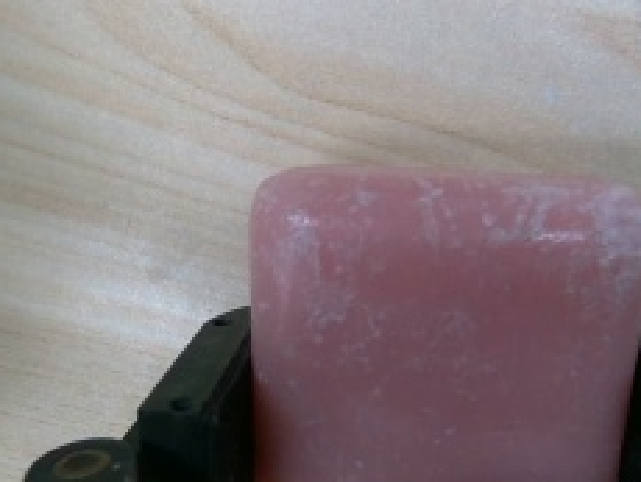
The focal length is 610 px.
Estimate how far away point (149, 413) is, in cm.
6.8
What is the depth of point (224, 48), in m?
0.098
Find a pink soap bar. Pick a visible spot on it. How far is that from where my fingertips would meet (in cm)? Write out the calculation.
Where the fingertips would meet: at (426, 347), depth: about 11.2 cm
Pink soap bar: at (450, 282), depth: about 6.4 cm
Ahead = object depth - fingertip depth = 6.4 - 11.2 = -4.8 cm
Right of the fingertips: about -0.1 cm
Down from the fingertips: about -1.0 cm
Straight-line distance = sqrt(ahead^2 + right^2 + down^2) = sqrt((-4.8)^2 + (-0.1)^2 + (-1.0)^2) = 4.9 cm
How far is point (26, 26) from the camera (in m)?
0.099
